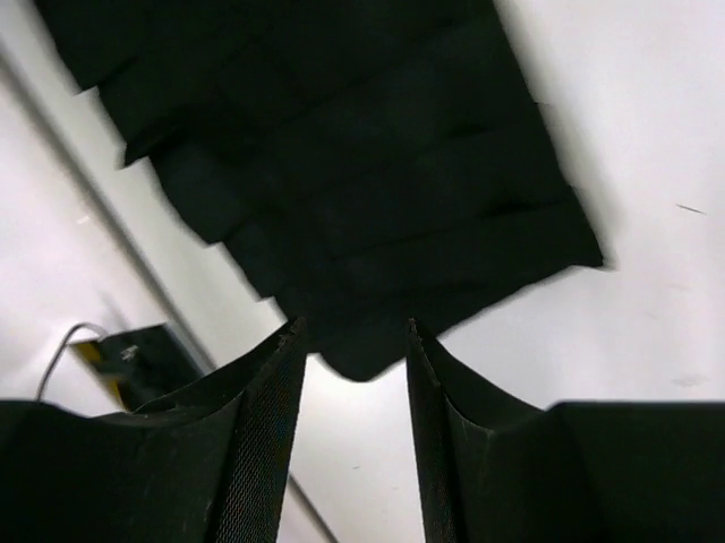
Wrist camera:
(1) Estimate the left/right move needed to align the gripper with the skirt located at (x=374, y=170). I need it in centimetres.
Solution: right 0.6 centimeters
(2) By how much should the gripper move forward to bring its tips level with the skirt located at (x=374, y=170) in centimetres?
Solution: 11.7 centimeters
